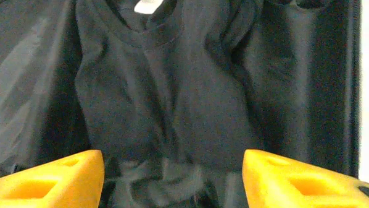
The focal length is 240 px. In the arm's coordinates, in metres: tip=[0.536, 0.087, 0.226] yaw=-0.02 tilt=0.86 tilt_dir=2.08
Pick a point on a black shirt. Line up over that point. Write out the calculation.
Black shirt: pixel (159, 86)
Spot straight below the gripper: (248, 148)
Error right in the image ≈ -0.103 m
Error up in the image ≈ 0.067 m
Image right, in the arm's axes = (cos(yaw), sin(yaw)) = (cos(-0.02), sin(-0.02)) = (1.000, -0.020)
Image up, in the arm's axes = (-sin(yaw), cos(yaw)) = (0.020, 1.000)
Move = error right × image right + error up × image up = -0.103 × (1.000, -0.020) + 0.067 × (0.020, 1.000) = (-0.102, 0.069) m
New position = tip + move = (0.536, 0.087) + (-0.102, 0.069) = (0.434, 0.156) m
Length of the move = √((-0.102)² + 0.069²) = 0.123 m
Lined up to begin with (within 0.02 m)? 0.123 ≥ 0.02, so no
